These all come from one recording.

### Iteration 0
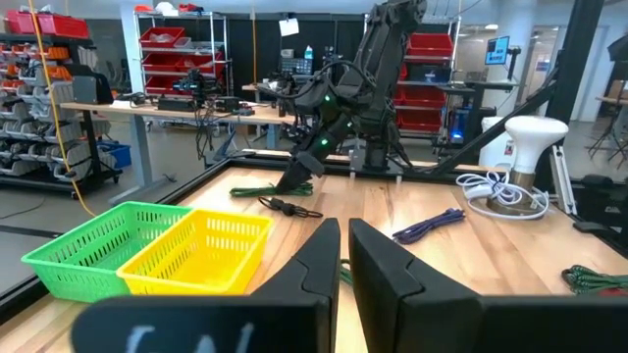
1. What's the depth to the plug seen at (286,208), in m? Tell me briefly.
Close to 0.6 meters.
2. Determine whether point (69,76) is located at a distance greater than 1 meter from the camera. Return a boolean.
true

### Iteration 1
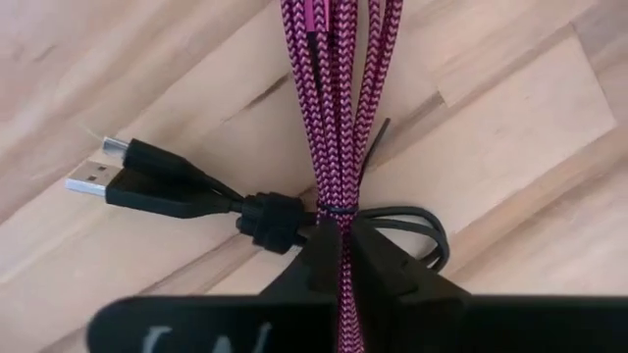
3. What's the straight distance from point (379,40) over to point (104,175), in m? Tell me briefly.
My estimate is 0.1 meters.
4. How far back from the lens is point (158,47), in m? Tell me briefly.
It's about 0.1 meters away.
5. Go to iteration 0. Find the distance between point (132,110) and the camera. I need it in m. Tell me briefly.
That's 2.3 meters.
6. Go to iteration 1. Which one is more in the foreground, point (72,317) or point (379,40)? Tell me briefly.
point (379,40)
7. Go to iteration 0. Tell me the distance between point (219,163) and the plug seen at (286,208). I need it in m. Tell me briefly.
0.3 meters
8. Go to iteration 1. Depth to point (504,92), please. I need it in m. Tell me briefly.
I'd say 0.1 meters.
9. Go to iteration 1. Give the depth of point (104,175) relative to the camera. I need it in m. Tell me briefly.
It's 0.1 meters away.
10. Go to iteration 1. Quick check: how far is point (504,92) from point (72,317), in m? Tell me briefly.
roughly 0.2 meters
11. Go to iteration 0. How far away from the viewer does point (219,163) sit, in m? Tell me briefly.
It's about 0.8 meters away.
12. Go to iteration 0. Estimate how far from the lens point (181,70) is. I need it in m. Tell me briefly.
Maybe 5.0 meters.
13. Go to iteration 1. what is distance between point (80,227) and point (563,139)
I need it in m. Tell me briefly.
About 0.2 meters, straight-line.
